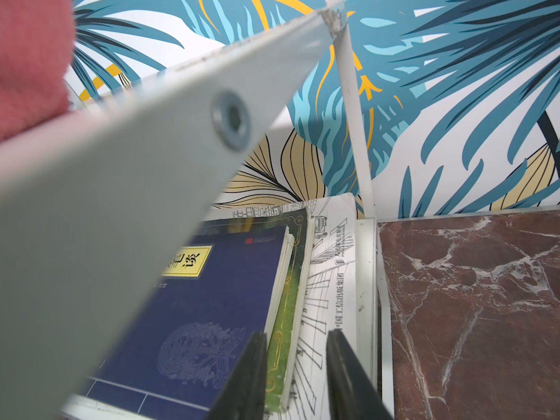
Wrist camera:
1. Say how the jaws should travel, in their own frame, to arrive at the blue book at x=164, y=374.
86 millimetres left / 73 millimetres down / 28 millimetres forward
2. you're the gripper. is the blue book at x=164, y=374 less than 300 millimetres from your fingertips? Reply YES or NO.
YES
